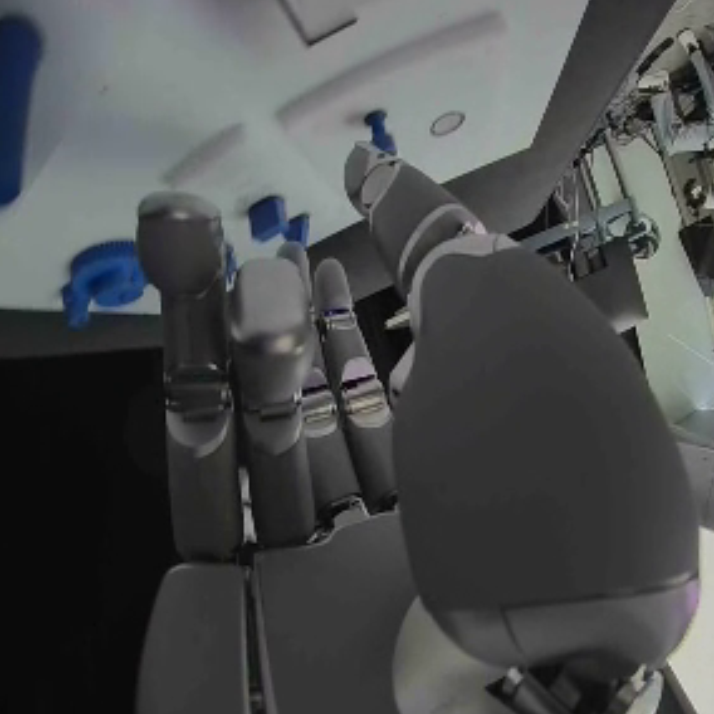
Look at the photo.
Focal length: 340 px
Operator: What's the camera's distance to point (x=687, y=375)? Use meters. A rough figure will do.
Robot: That's 2.31m.
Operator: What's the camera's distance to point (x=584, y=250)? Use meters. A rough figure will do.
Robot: That's 1.24m.
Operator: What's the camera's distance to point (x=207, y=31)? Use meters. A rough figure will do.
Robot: That's 0.09m.
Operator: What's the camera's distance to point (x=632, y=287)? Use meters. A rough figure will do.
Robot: That's 1.15m.
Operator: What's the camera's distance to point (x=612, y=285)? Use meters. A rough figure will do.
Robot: That's 1.19m.
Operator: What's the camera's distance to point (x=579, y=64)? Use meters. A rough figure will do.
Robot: That's 0.15m.
